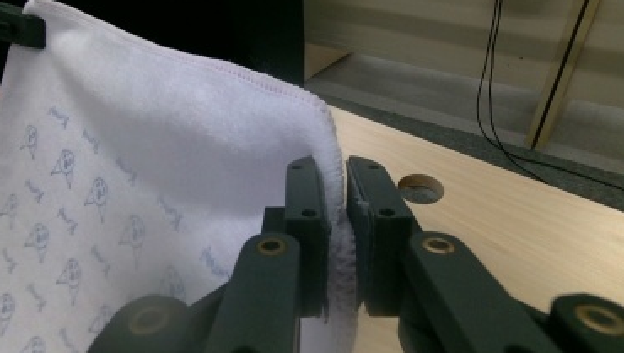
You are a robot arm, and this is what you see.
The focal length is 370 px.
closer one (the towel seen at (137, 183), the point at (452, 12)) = The towel seen at (137, 183).
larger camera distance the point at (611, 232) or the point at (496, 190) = The point at (496, 190).
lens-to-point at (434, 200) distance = 0.396 m.
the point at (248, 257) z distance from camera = 0.066 m.
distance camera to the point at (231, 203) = 0.164 m.
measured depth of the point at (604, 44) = 1.134 m.
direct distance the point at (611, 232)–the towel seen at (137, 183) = 0.401 m.
